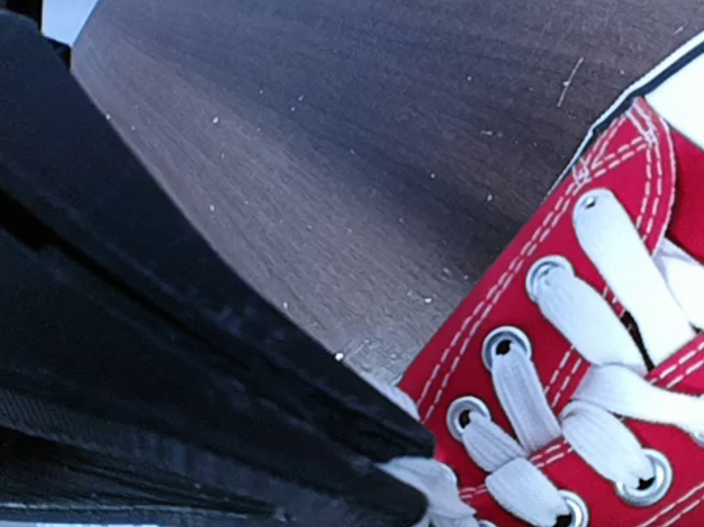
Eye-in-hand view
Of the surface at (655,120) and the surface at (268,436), the surface at (655,120) is lower.
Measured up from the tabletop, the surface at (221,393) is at 10.9 cm.
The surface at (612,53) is 0.0 cm above the tabletop.
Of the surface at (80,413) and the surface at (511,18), the surface at (511,18) is lower.
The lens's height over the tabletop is 14.1 cm.
